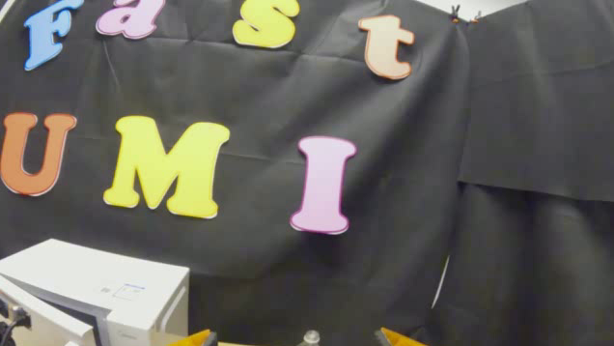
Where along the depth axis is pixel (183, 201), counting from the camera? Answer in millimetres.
853 millimetres.

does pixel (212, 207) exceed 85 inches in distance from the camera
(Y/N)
N.

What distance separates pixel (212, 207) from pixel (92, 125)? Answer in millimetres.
501 millimetres.

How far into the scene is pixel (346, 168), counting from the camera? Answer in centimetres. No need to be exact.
90 centimetres.

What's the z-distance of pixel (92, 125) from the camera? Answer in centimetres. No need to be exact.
80 centimetres.

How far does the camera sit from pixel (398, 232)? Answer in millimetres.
921 millimetres.

